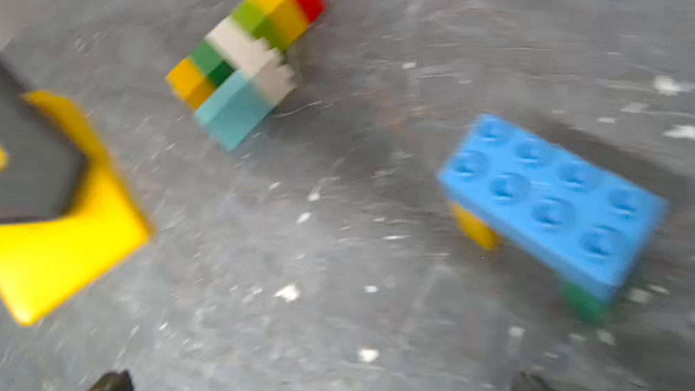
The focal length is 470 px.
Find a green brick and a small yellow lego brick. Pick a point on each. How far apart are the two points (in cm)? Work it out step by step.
Green brick: at (250, 18), depth ≈ 31.6 cm
Small yellow lego brick: at (190, 85), depth ≈ 30.8 cm
Offset in the image plane ≈ 5.7 cm
Depth offset = 31.6 - 30.8 = 0.8 cm
Total distance = sqrt(offset in the image plane^2 + depth offset^2) = sqrt(5.7^2 + 0.8^2) = 5.8 cm
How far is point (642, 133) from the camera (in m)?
0.214
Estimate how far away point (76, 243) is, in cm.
10.0
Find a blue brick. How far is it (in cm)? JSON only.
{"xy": [558, 205], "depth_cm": 15.4}
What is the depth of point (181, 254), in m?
0.282
